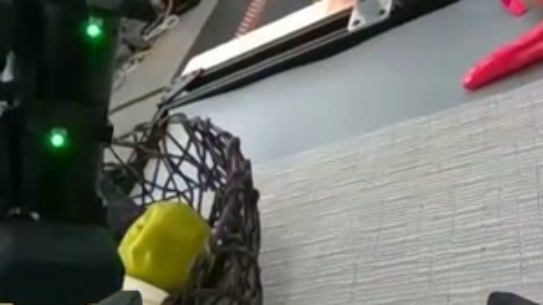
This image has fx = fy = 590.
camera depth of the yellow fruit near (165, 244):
0.436 m
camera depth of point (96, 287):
0.269 m
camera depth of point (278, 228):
0.484 m
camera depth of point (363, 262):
0.404 m
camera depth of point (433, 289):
0.354 m
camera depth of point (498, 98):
0.462 m
